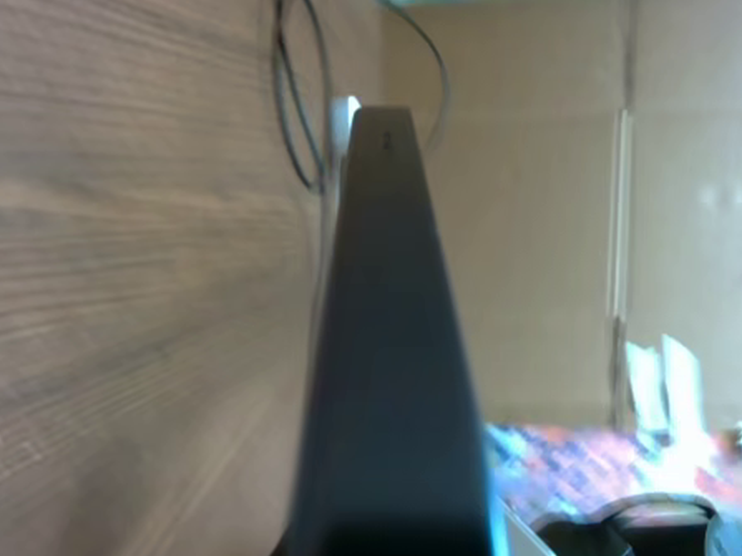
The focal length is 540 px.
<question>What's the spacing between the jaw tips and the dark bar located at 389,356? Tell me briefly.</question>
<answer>Right now, the dark bar located at 389,356 is 1.8 in from the gripper tips.</answer>
